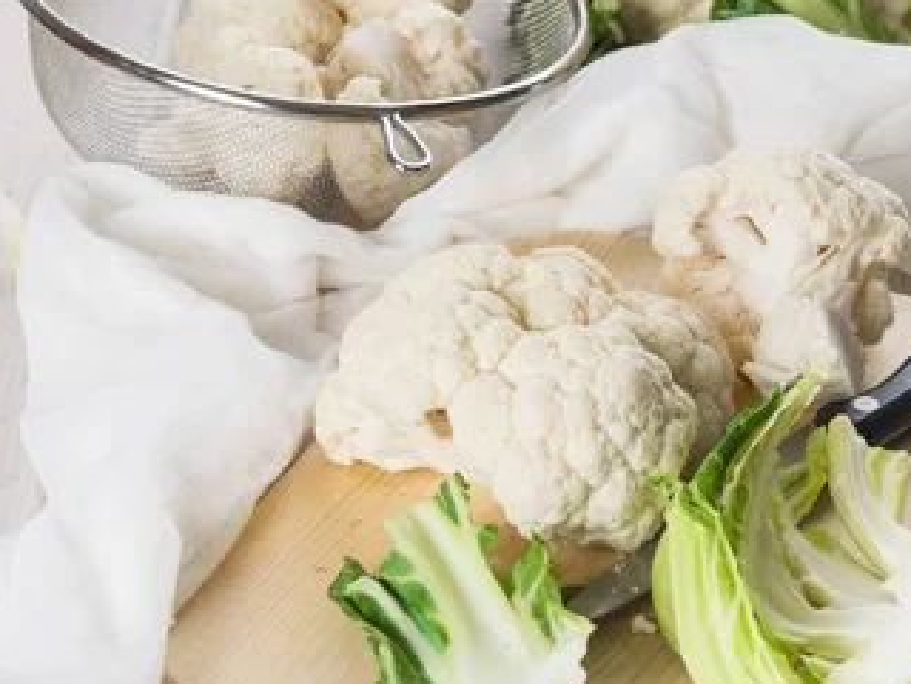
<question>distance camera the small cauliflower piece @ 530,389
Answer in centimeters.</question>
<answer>95.4 centimeters</answer>
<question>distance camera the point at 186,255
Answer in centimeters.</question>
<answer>107.8 centimeters</answer>
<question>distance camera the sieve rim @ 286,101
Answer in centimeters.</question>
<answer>106.4 centimeters</answer>
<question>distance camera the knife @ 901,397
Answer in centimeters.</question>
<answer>101.1 centimeters</answer>
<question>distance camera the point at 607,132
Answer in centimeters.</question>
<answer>111.5 centimeters</answer>
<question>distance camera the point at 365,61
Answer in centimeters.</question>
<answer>111.9 centimeters</answer>
